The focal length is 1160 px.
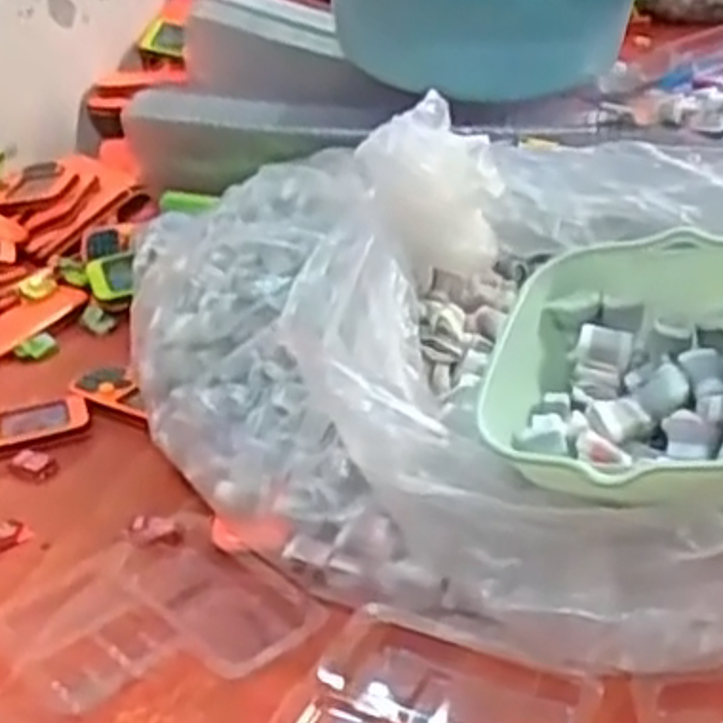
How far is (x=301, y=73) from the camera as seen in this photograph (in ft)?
3.60

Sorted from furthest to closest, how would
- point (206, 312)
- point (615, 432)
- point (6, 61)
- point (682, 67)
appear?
point (6, 61) > point (682, 67) > point (206, 312) > point (615, 432)

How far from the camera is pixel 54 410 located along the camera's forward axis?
79.1 cm

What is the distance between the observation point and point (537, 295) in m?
0.64

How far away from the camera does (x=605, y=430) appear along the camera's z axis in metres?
0.58

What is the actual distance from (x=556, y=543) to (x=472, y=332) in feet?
0.62

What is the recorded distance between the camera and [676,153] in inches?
28.12

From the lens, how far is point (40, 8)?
1.15 metres

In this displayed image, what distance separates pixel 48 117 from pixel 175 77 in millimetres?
148

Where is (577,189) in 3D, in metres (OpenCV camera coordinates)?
(0.135, -0.108, 0.718)

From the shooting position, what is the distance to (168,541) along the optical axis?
66.6cm

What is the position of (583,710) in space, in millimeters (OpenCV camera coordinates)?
(101, 159, 517)

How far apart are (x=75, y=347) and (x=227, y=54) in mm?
371

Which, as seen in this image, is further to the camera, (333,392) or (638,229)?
(638,229)

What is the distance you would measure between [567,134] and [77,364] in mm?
414

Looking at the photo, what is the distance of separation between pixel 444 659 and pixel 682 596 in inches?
4.63

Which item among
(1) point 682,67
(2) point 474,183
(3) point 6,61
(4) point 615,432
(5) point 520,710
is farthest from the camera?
(3) point 6,61

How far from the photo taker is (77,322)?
3.022 ft

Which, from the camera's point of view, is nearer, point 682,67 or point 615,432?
point 615,432

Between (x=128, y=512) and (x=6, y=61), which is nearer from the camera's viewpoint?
(x=128, y=512)

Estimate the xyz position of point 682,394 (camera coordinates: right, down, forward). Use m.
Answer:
(0.165, 0.017, 0.586)

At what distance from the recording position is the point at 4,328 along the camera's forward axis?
0.90 m

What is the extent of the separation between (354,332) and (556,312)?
11.2cm
